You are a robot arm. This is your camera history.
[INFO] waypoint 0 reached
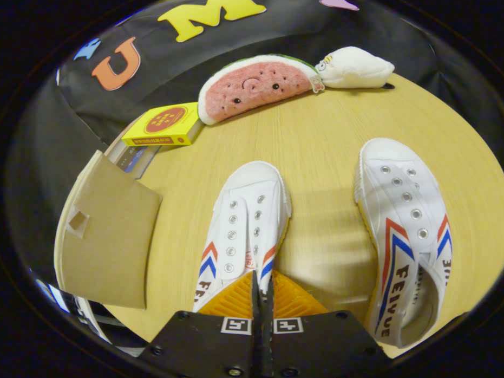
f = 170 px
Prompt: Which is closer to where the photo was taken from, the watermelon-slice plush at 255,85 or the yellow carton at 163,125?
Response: watermelon-slice plush

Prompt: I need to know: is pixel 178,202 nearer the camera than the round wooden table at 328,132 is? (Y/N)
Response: N.

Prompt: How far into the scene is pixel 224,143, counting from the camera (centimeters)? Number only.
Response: 34.6

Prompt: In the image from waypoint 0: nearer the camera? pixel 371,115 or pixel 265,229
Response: pixel 265,229

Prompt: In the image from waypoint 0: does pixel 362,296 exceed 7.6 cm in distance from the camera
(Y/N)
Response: Y.

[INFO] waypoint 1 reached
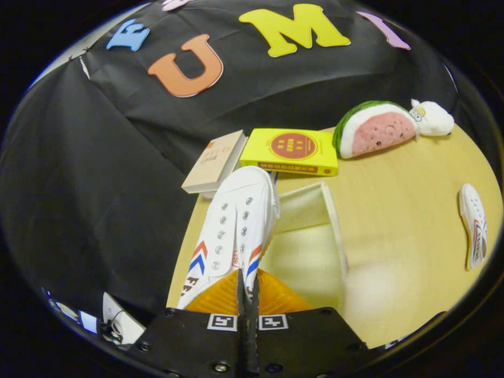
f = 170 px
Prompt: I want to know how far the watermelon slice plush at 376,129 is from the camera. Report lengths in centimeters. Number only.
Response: 34.1

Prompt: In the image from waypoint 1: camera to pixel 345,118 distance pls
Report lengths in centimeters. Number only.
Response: 40.8

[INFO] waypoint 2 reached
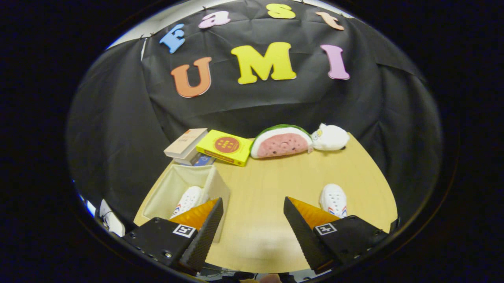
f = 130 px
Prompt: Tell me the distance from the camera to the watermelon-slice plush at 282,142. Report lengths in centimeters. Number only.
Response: 55.4

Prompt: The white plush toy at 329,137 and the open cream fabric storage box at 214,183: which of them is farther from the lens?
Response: white plush toy

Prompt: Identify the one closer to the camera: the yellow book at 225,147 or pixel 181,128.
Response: yellow book at 225,147

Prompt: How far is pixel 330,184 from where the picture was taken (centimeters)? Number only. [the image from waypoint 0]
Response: 19.2

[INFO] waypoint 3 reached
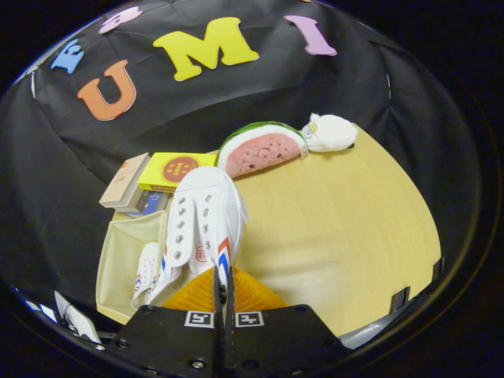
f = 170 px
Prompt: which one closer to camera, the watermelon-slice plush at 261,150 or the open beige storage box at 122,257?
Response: open beige storage box

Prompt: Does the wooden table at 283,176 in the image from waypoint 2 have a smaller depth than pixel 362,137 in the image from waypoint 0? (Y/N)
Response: N.

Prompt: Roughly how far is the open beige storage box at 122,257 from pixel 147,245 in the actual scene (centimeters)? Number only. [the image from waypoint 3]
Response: 9.2

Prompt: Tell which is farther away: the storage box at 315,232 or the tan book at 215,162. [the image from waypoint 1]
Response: tan book

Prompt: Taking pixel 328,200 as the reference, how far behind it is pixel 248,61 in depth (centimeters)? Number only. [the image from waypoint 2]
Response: 30.6

